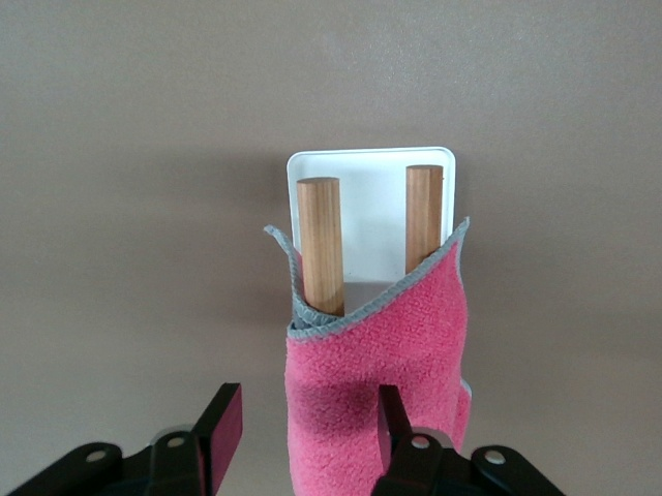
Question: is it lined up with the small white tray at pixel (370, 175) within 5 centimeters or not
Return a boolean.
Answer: False

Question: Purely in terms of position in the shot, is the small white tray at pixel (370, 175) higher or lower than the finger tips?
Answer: Higher

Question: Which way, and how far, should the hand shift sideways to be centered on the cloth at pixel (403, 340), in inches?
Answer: Right 1.5 inches

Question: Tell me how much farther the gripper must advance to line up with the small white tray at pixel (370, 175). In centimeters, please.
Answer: 10.2 centimeters

